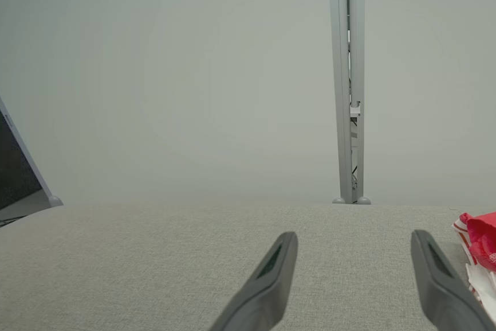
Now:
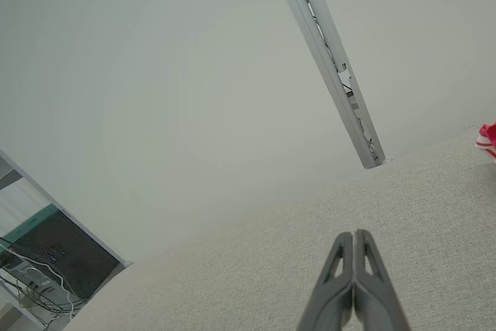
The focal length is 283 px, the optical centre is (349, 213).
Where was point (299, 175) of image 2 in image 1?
[276, 180]
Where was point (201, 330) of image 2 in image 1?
[137, 310]
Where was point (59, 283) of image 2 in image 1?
out of view
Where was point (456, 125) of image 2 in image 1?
[432, 192]
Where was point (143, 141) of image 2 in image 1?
[131, 85]
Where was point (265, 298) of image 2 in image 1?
[217, 298]
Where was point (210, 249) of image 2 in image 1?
[166, 224]
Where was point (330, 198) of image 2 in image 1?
[308, 219]
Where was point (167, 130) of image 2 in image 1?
[161, 86]
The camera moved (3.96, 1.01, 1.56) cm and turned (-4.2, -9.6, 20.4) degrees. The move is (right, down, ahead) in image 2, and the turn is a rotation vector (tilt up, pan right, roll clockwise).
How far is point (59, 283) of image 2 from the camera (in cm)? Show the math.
Same point in image 1: out of view, so can't triangulate
Estimated depth ≈ 153.5 cm
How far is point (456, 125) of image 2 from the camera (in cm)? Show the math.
Same point in image 1: (432, 192)
Lens distortion: small
Corrected for the turn = (432, 192) rotated by (4.2, 9.6, -20.4) degrees = (469, 131)
Parallax in x = 469 - 456 = 13 px
Pixels from centre = 469 - 349 = 120 px
Depth = (focal length · move right - pixels from centre · move ahead) / parallax = (283 · 3.96 - 120 · 1.56) / 13 = (1120.68 - 187.2) / 13 = 933.48 / 13 = 71.8 cm
